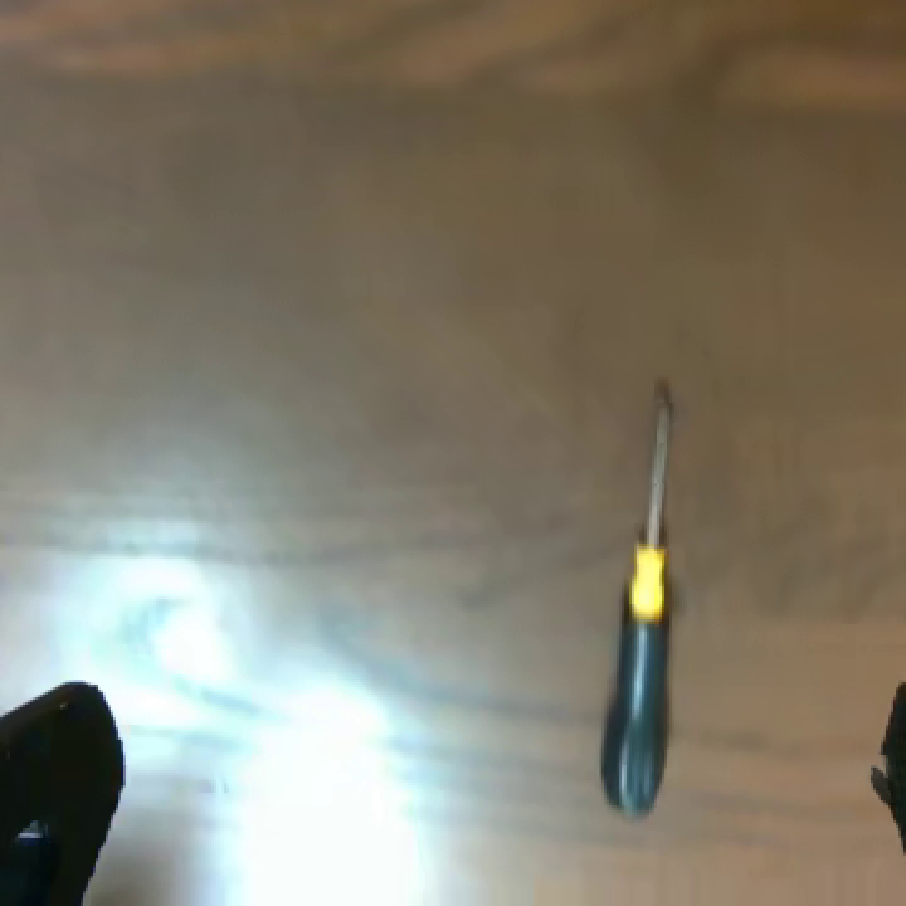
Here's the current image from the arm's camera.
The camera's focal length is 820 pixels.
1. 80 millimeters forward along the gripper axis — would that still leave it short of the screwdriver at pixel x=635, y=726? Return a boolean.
true
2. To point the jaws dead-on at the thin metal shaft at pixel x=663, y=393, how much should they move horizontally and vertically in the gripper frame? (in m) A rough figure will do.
right 0.06 meters, down 0.03 meters
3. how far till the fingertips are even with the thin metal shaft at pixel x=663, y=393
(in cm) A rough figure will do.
19 centimeters
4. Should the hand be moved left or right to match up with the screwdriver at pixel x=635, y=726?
right
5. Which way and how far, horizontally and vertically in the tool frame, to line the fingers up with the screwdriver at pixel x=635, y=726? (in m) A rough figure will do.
right 0.05 meters, down 0.14 meters
